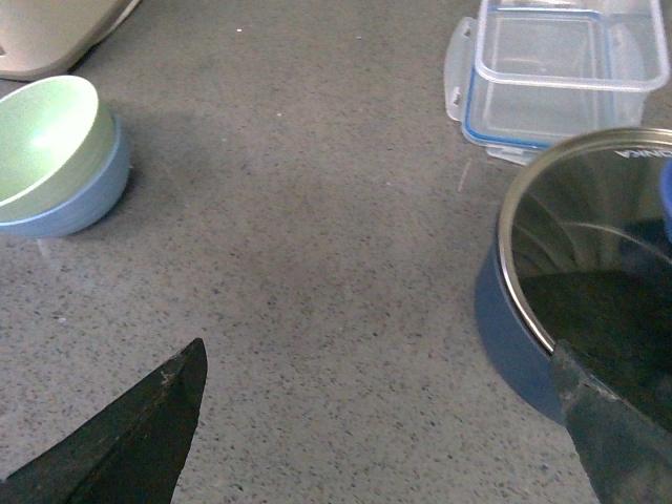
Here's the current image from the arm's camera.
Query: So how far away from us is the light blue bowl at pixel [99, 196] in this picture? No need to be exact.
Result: 32 cm
